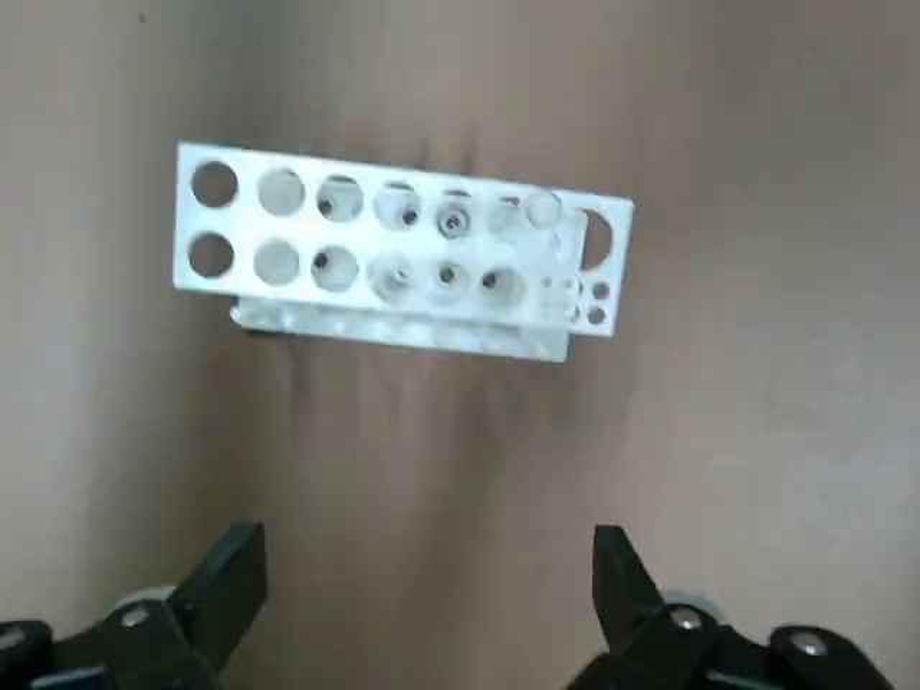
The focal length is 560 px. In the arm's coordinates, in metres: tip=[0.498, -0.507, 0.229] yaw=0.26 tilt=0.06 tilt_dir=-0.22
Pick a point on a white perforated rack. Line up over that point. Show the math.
White perforated rack: pixel (327, 247)
Going straight down, the gripper lands at: (438, 375)
Offset right in the picture: about -0.053 m
Offset up in the picture: about 0.082 m
Picture right, in the arm's axes = (cos(yaw), sin(yaw)) = (cos(0.26), sin(0.26)) = (0.966, 0.257)
Picture up, in the arm's axes = (-sin(yaw), cos(yaw)) = (-0.257, 0.966)
Move = offset right * picture right + offset up * picture up = -0.053 * (0.966, 0.257) + 0.082 * (-0.257, 0.966) = (-0.072, 0.066) m
Target = tip + move = (0.498, -0.507) + (-0.072, 0.066) = (0.426, -0.441) m
Distance to move = sqrt((-0.072)^2 + 0.066^2) = 0.098 m
Lined up to begin with (within 0.02 m)? 0.098 >= 0.02, so no
